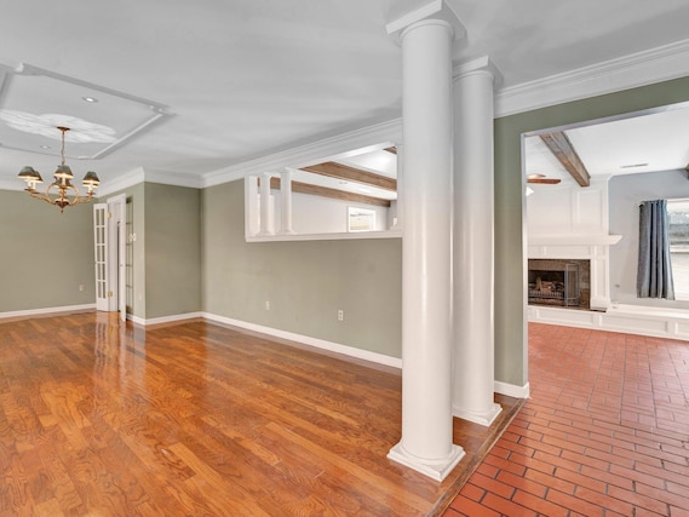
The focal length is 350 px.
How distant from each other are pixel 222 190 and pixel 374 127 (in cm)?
315

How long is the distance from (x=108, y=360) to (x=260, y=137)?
10.0 feet

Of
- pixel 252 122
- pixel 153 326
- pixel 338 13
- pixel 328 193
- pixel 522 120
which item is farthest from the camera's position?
pixel 328 193

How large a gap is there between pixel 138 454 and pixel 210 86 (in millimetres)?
2683

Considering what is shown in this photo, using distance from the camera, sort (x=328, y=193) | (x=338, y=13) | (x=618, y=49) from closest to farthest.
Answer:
(x=338, y=13), (x=618, y=49), (x=328, y=193)

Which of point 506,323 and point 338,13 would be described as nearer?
point 338,13

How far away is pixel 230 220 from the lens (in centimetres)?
570

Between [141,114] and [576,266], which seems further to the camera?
[576,266]

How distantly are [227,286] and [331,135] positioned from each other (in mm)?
3101

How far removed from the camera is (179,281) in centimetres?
599

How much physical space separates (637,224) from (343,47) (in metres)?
6.11

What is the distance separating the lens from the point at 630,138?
4.28m

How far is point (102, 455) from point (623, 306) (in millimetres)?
7150

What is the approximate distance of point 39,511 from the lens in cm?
163

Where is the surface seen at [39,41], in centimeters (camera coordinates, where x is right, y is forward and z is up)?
(-191, 214, 135)

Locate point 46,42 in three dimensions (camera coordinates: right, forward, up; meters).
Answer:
(-1.87, 2.15, 1.35)

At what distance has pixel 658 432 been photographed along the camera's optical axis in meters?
2.50

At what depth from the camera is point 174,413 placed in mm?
2643

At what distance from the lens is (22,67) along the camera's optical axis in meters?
2.39

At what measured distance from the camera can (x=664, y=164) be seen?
5.35 meters

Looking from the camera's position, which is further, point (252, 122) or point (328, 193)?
point (328, 193)

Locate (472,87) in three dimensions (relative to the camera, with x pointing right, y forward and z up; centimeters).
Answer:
(93, 263, 125)

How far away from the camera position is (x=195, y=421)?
2516 millimetres
